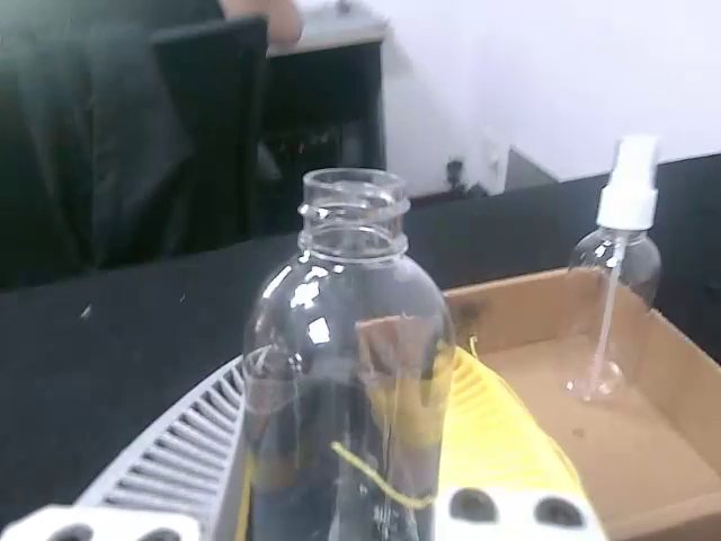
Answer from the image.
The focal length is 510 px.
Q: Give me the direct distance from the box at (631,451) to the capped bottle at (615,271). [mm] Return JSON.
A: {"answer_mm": 98}
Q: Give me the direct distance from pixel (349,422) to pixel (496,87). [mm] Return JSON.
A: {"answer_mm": 1380}
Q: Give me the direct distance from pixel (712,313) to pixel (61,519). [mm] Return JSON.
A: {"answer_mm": 400}
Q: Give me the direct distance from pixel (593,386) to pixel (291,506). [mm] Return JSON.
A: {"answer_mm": 249}
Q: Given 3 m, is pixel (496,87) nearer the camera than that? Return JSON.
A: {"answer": true}
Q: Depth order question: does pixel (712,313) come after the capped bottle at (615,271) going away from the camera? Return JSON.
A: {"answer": true}
